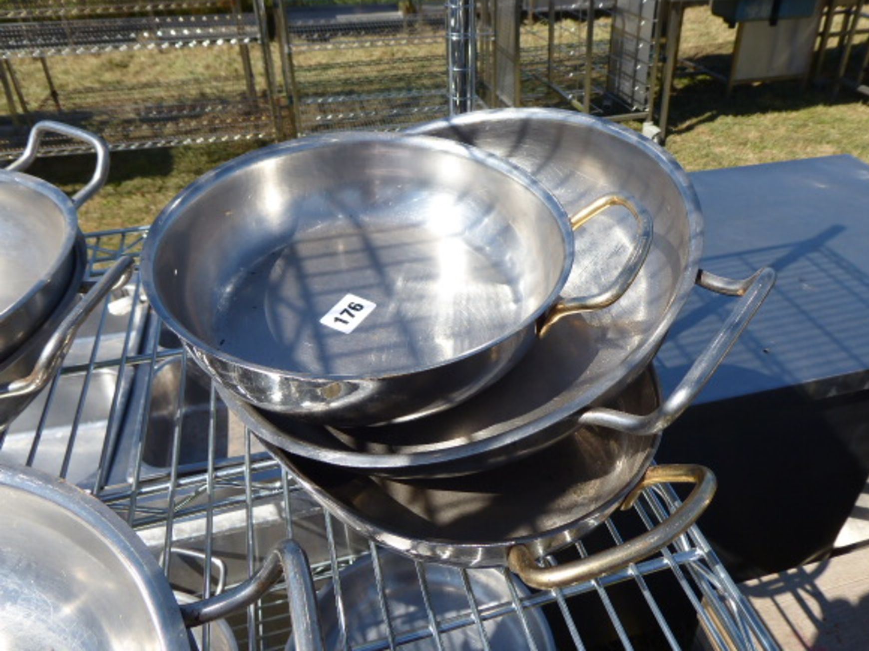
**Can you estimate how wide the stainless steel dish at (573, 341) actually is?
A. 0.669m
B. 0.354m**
B.

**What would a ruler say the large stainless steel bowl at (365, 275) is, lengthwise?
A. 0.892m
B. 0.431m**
B.

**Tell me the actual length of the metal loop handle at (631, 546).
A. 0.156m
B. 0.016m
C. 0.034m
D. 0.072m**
A.

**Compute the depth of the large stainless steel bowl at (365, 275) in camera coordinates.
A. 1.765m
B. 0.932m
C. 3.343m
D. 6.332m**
B.

